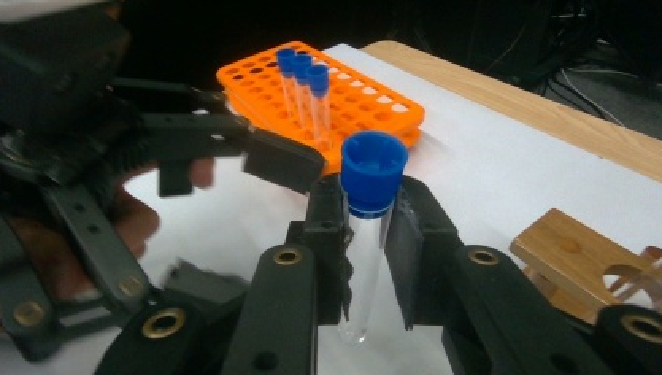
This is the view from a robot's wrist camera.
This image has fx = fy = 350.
Say the depth of point x=378, y=315. Measure in metres. Tell me briefly.
Answer: The range from the camera to point x=378, y=315 is 0.234 m.
Say the depth of the blue-capped tube @ x=367, y=234. Measure in metres. Tell me briefly.
Answer: Looking through the camera, the blue-capped tube @ x=367, y=234 is about 0.084 m away.
Can you tell how far point x=611, y=215 is from the camera in metres? Tell me briefly.
Answer: The estimated depth of point x=611, y=215 from the camera is 0.274 m.
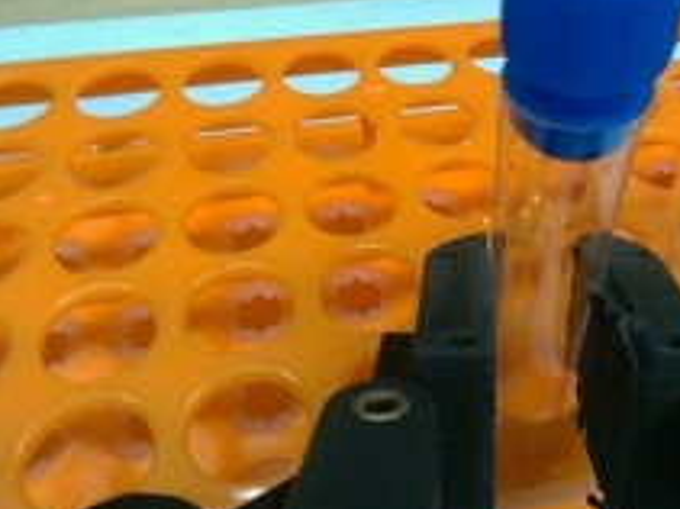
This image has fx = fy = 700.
Say the depth of the orange rack @ x=111, y=288. Measure in metres. Tell me briefly.
Answer: The range from the camera to the orange rack @ x=111, y=288 is 0.131 m.
Say the depth of point x=56, y=359. Measure in metres. Tell me briefly.
Answer: Looking through the camera, point x=56, y=359 is about 0.129 m away.
Can you tell how far point x=310, y=330 is from the camera in metres? Tell me briefly.
Answer: The estimated depth of point x=310, y=330 from the camera is 0.122 m.
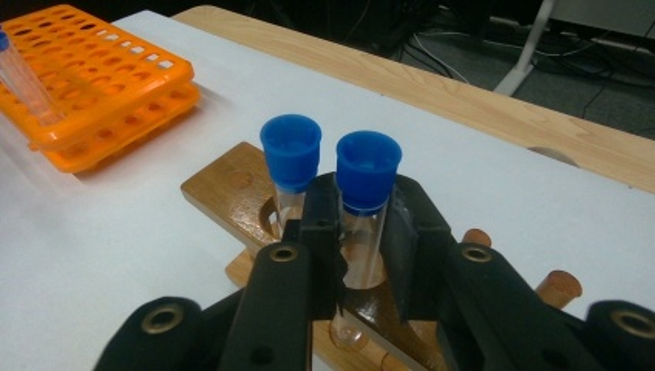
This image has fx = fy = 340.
Say the depth of point x=447, y=277. Measure in metres. Tell me briefly.
Answer: The range from the camera to point x=447, y=277 is 0.071 m.
Say the depth of point x=400, y=105. Measure in metres. Tell me briefly.
Answer: Looking through the camera, point x=400, y=105 is about 0.306 m away.
Can you tell how far point x=53, y=187 is from the camera in metres? Tell me briefly.
Answer: The estimated depth of point x=53, y=187 from the camera is 0.254 m.
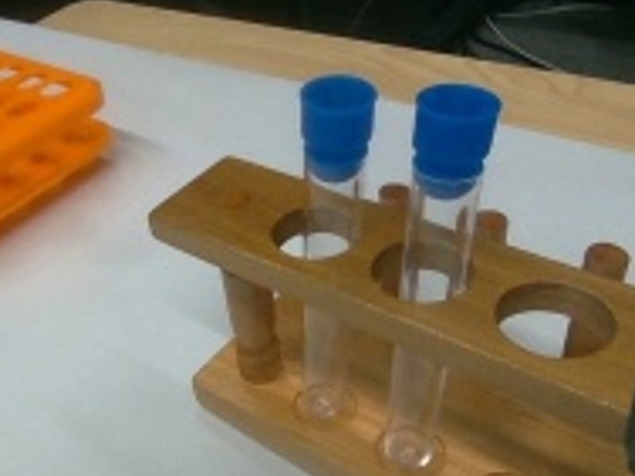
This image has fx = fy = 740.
Say the depth of the wooden rack @ x=494, y=376. Measure in metres. Tell me briefly.
Answer: The range from the camera to the wooden rack @ x=494, y=376 is 0.154 m.
Say the depth of point x=471, y=420. Measure in metres. Tell me briefly.
Answer: Looking through the camera, point x=471, y=420 is about 0.226 m away.
Can you tell how far point x=163, y=221 is from the camera in metres? Tell me briefly.
Answer: The estimated depth of point x=163, y=221 from the camera is 0.198 m.
